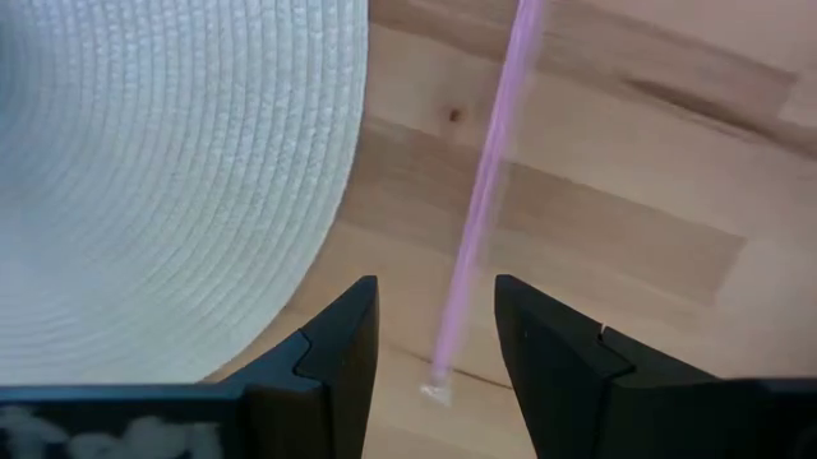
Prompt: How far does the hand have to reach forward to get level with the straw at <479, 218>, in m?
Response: 0.062 m.

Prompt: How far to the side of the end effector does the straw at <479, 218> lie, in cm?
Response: 1.9 cm to the right.

